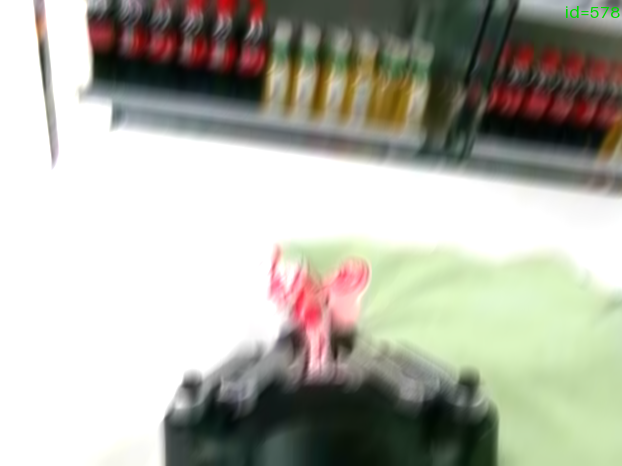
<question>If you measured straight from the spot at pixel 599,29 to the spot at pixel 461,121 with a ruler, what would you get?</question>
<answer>approx 0.757 m</answer>
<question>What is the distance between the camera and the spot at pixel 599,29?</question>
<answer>The spot at pixel 599,29 sits about 1.385 m away.</answer>
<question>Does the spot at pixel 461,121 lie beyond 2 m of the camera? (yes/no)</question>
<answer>No</answer>
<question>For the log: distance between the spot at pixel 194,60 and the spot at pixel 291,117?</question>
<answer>They're about 0.272 m apart.</answer>
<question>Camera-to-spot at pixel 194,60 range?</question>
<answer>About 1.002 m from the camera.</answer>
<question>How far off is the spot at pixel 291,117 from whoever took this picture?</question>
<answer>1.069 m from the camera.</answer>
